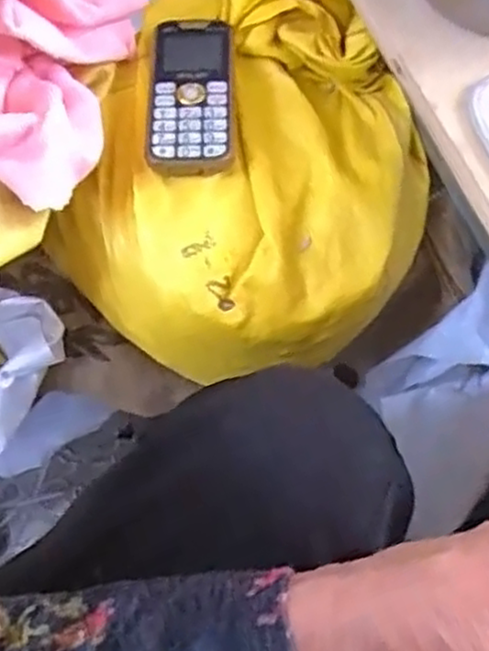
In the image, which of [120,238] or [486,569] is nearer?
[486,569]

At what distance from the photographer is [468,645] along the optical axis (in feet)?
0.822

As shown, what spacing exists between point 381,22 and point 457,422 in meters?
0.324

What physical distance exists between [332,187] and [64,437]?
439 millimetres

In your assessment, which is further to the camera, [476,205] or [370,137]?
[370,137]

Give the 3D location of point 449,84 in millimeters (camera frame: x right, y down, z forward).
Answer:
(128, -151, 428)

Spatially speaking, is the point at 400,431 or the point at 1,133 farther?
the point at 400,431

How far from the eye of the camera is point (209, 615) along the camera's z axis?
0.280m

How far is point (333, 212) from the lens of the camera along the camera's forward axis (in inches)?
19.10

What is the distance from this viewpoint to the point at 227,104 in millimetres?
481

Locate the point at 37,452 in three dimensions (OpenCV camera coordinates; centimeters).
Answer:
(-21.7, 12.9, 80.3)

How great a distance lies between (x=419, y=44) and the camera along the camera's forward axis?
1.484ft

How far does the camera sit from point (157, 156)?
0.462 meters

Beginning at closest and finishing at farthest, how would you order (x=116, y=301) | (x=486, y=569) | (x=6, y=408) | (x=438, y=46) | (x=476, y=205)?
1. (x=486, y=569)
2. (x=476, y=205)
3. (x=438, y=46)
4. (x=116, y=301)
5. (x=6, y=408)

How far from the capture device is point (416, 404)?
62.0 centimetres

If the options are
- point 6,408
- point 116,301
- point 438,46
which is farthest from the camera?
point 6,408

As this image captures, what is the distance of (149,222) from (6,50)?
14.6cm

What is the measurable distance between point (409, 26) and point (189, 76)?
0.156m

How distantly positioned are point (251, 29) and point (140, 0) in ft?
0.288

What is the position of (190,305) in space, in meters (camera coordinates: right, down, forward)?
(-0.034, -0.014, 0.470)

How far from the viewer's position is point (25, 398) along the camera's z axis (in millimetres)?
552

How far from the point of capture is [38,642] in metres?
0.294

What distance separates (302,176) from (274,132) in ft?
0.131
